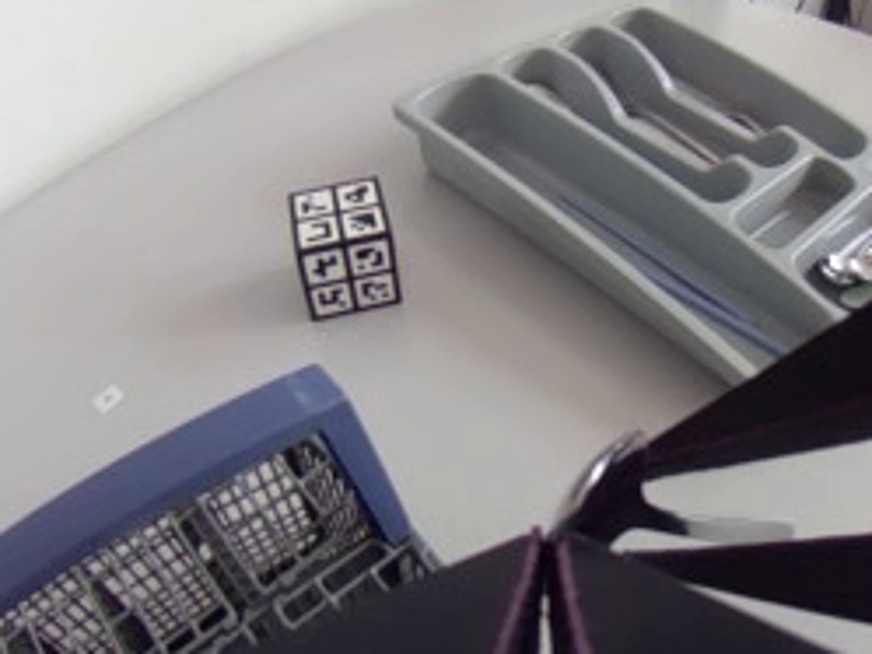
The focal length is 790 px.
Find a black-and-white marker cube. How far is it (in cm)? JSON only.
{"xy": [344, 236], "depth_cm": 46.0}
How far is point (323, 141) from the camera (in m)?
0.629
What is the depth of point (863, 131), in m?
0.587
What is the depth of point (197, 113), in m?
0.663
